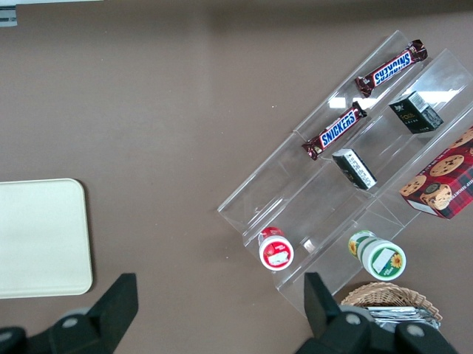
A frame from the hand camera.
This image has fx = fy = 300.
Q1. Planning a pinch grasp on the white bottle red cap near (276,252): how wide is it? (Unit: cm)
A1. 4.6 cm.

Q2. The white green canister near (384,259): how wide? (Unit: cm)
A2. 4.6 cm.

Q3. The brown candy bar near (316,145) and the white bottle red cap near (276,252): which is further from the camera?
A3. The brown candy bar.

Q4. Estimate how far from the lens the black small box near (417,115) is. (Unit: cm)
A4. 47.3 cm.

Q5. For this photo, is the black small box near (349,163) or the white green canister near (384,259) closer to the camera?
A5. The white green canister.

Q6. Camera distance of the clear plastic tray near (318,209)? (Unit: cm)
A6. 62.0 cm.

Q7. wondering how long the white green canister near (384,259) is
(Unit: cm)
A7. 8.2 cm.

